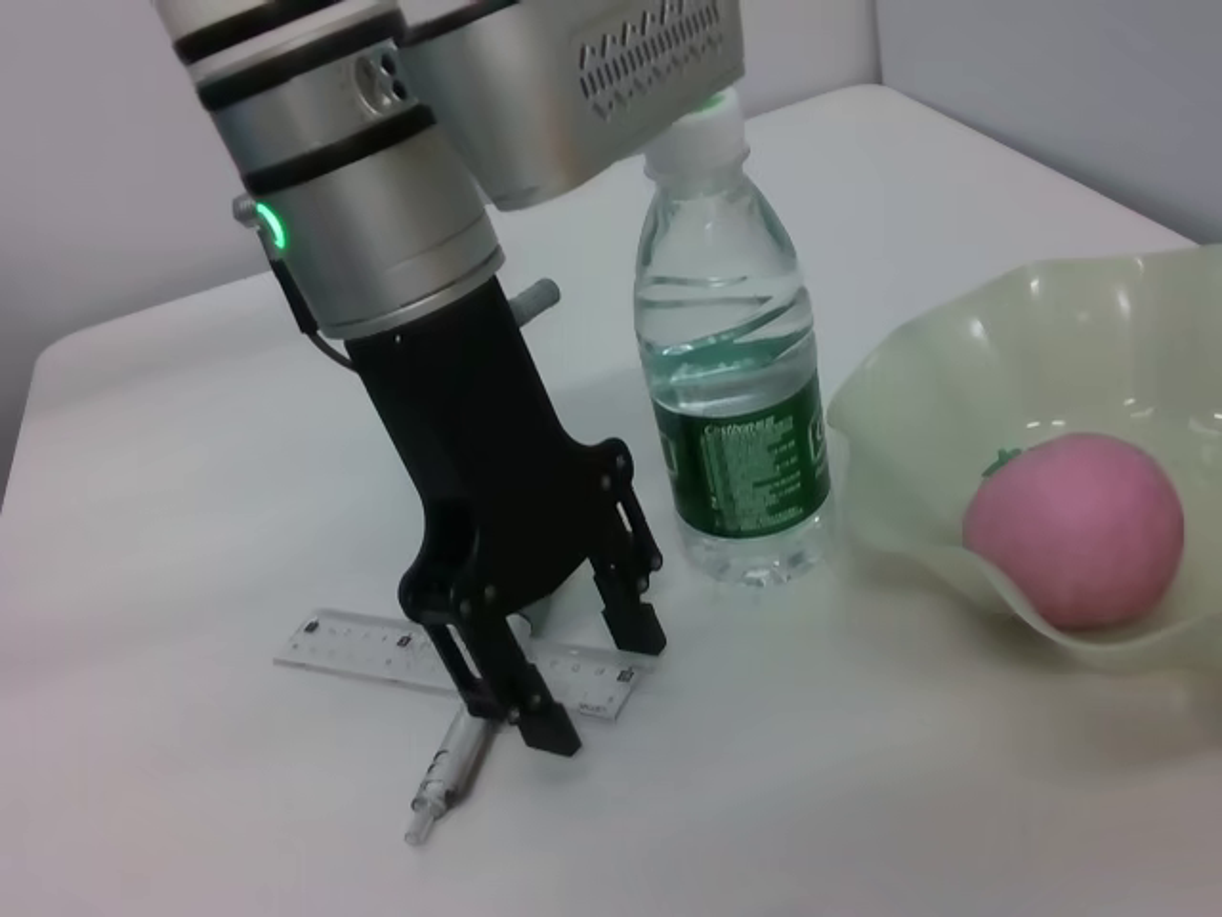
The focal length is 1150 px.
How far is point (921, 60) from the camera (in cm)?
76.7
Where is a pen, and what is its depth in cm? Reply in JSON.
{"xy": [443, 784], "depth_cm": 37.5}
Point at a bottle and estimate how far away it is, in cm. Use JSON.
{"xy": [736, 402], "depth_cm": 38.1}
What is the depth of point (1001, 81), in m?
0.69
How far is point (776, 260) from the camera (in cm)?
37.0
